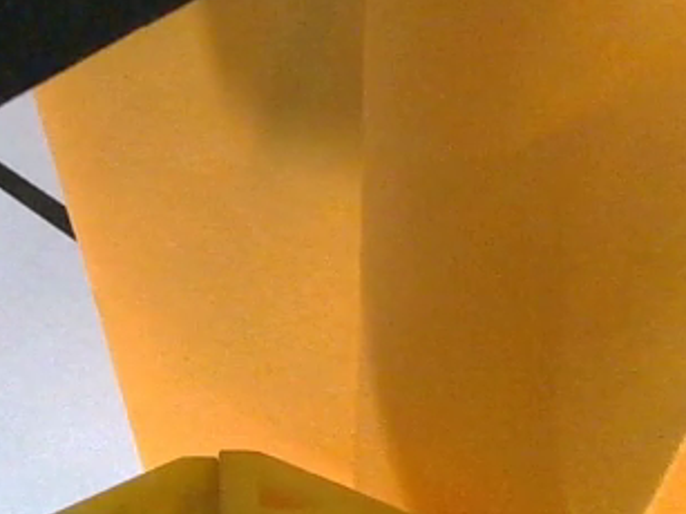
**Question:** In this picture, how far from the camera is the spot at pixel <92, 503> (inches)? Format: JSON
**Answer:** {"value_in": 3.1}

**Question:** What is the distance between the camera and the spot at pixel <193, 512> (inches)? Format: JSON
**Answer:** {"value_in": 3.1}

**Question:** Would you say the spot at pixel <660, 182> sits under 7 inches away from the camera? Format: JSON
**Answer:** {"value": true}

**Question:** Tell me how far into the scene the spot at pixel <528, 320> sits, measured from the camera. [inches] Format: JSON
**Answer:** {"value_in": 3.5}

**Question:** If I drew a straight line from the paper at <490, 170> to the spot at pixel <539, 407>, how long would it be (inches)? Format: JSON
**Answer:** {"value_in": 0.9}

**Question:** Of the paper at <490, 170> and the spot at pixel <351, 468>, which has the smaller depth? Format: JSON
**Answer:** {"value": "paper at <490, 170>"}

**Question:** If I'm looking through this camera, how far away is the spot at pixel <539, 407> (inches)? Format: JSON
**Answer:** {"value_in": 3.6}

**Question:** What's the depth to the spot at pixel <396, 150> (inches)? Format: JSON
**Answer:** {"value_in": 3.7}

